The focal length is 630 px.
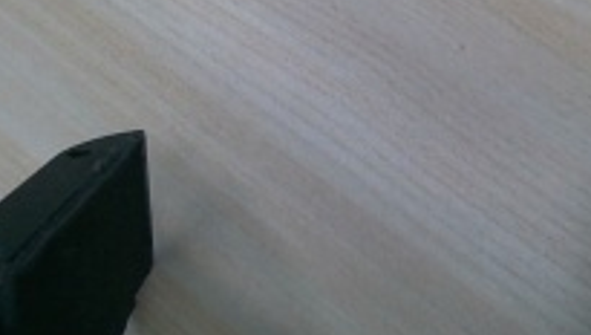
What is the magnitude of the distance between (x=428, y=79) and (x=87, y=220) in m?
0.067

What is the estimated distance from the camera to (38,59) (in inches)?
4.77

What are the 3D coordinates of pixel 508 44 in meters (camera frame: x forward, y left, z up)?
(0.115, -0.041, 0.023)

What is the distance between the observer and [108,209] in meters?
0.076

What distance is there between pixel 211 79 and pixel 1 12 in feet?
0.150

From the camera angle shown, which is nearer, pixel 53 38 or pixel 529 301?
pixel 529 301

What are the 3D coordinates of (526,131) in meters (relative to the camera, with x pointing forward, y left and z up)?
(0.108, -0.041, 0.006)

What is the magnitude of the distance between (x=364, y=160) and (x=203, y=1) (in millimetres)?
46

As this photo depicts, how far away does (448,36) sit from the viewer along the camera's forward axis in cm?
11.7

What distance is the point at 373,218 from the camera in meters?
0.105

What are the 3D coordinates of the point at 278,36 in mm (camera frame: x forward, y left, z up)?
(119, 3, 25)

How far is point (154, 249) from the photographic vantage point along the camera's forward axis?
10.5 centimetres

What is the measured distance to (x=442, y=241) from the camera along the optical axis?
10.2 centimetres

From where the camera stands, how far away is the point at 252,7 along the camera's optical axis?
0.122 meters

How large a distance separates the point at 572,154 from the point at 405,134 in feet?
0.096

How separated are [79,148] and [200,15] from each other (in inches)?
1.94

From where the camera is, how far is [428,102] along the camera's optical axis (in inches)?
4.40

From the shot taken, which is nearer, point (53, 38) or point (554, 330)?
point (554, 330)

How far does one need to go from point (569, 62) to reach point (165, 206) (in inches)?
3.06

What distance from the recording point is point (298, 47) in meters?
0.118
